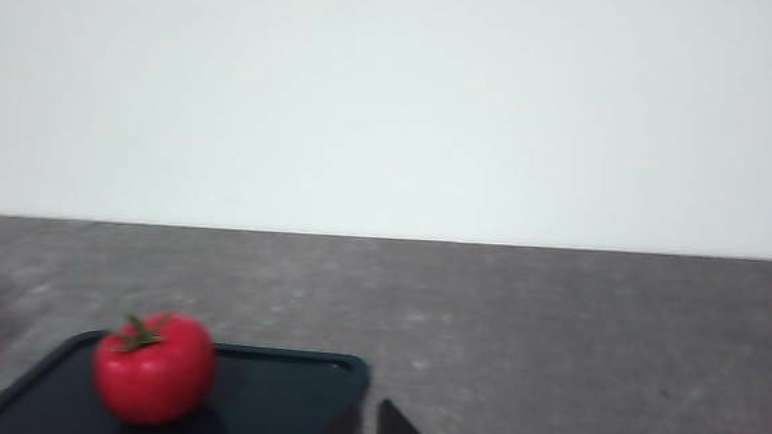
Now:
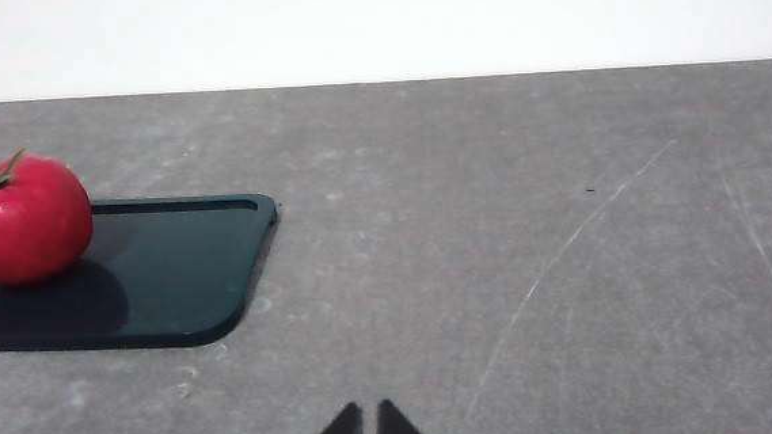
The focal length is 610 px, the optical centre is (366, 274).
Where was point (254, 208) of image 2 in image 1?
[348, 370]
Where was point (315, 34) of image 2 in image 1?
[415, 198]
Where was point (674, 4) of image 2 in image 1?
[759, 204]
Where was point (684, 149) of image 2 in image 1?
[760, 359]
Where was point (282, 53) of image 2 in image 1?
[384, 210]
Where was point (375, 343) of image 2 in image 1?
out of view
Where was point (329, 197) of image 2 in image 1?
[415, 365]
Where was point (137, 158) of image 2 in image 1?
[250, 299]
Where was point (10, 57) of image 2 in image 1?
[153, 191]
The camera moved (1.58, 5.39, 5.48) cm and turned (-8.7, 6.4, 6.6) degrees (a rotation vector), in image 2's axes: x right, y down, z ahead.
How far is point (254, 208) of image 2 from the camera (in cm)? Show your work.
In image 1: (348, 370)
Lens distortion: small
With the camera's turn undone = (348, 370) rotated by (8.7, -6.4, -6.6) degrees = (286, 282)
Shift in y = 282 − 208 = 74 px
Pixels from centre = 282 − 274 = 8 px
Depth = (focal length × move down − pixels from centre × move ahead) ÷ shift = (610 × 5.39 − 8 × 5.48) ÷ 74 = (3287.9 − 43.84) ÷ 74 = 3244.06 ÷ 74 = 43.8 cm
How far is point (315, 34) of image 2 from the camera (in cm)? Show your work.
In image 1: (415, 198)
Lens distortion: small
With the camera's turn undone = (415, 198) rotated by (8.7, -6.4, -6.6) degrees = (332, 100)
Shift in y = 100 − 34 = 66 px
Pixels from centre = 100 − 274 = -174 px
Depth = (focal length × move down − pixels from centre × move ahead) ÷ shift = (610 × 5.39 − (-174) × 5.48) ÷ 66 = (3287.9 − (-953.52)) ÷ 66 = 4241.42 ÷ 66 = 64.3 cm
